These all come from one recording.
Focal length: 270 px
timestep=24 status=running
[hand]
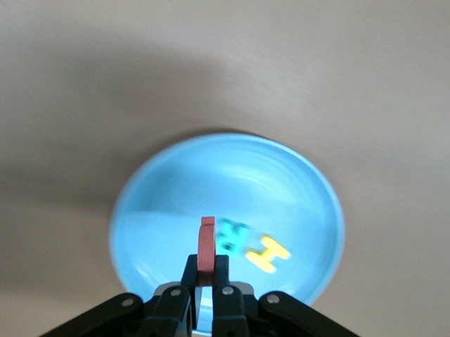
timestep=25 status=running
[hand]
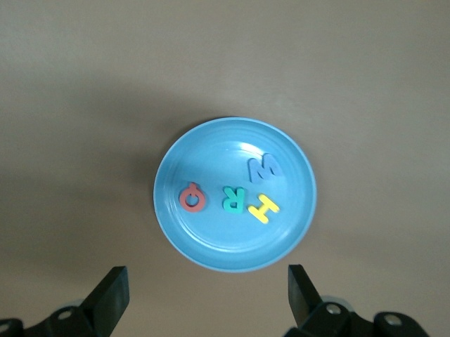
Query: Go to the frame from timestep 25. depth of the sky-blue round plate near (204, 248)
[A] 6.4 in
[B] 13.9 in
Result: [B]
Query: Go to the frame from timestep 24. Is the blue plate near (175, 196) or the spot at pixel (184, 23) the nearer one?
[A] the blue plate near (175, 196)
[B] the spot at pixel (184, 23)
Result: [B]
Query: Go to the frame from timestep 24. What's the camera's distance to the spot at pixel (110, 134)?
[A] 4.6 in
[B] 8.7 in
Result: [B]
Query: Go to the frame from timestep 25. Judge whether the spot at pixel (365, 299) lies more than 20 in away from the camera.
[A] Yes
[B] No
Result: [B]
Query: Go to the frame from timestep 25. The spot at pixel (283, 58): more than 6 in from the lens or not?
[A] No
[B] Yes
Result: [B]
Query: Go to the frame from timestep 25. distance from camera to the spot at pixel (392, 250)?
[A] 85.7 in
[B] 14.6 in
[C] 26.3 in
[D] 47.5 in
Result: [B]
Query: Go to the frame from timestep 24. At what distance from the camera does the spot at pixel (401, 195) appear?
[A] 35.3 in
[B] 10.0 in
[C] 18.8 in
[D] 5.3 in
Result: [B]
